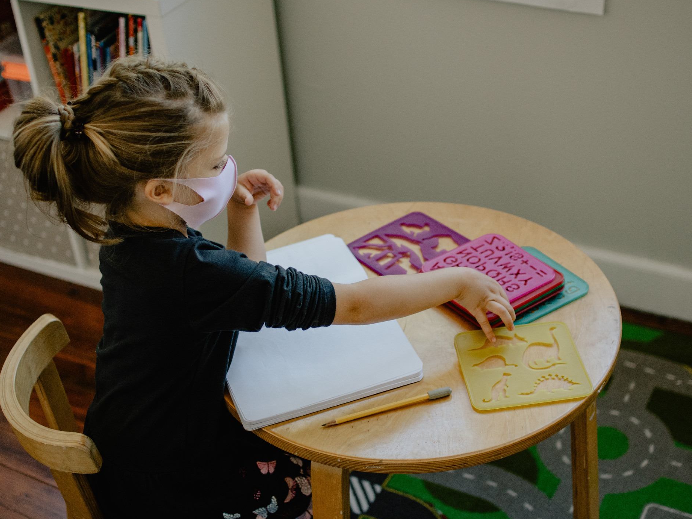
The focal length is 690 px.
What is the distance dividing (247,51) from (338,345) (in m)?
1.09

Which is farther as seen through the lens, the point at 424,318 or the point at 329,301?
the point at 424,318

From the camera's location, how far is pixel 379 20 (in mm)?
1809

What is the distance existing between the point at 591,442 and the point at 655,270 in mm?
909

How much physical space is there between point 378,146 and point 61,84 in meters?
0.86

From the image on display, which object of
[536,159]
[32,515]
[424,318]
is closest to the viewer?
[424,318]

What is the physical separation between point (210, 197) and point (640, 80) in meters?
1.13

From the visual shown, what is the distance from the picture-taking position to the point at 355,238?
121 centimetres

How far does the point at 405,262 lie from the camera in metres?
1.14

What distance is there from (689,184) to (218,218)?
3.85 ft

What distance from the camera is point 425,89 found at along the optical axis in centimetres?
185

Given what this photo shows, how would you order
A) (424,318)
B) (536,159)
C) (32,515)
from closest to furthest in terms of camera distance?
1. (424,318)
2. (32,515)
3. (536,159)

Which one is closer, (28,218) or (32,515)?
(32,515)

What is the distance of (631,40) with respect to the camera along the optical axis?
5.10 feet

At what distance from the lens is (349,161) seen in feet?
6.91

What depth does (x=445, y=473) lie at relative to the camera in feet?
4.94

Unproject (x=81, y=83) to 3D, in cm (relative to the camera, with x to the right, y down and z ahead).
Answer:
(-66, -44, 174)

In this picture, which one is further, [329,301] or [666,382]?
[666,382]

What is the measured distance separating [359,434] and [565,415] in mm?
262

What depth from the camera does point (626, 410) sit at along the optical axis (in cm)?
161

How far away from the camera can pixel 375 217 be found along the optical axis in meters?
1.26

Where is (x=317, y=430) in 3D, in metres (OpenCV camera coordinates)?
(-0.04, 0.22, 0.88)

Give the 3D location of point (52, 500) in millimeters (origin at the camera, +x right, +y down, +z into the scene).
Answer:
(-645, 529, 1536)
